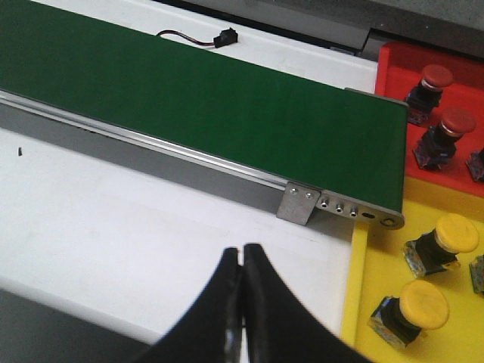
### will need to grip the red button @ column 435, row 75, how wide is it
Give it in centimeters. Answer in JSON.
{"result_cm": 3.6}

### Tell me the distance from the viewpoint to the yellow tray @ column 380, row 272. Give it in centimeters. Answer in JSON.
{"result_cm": 38.3}

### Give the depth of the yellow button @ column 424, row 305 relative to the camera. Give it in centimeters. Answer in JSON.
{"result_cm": 29.1}

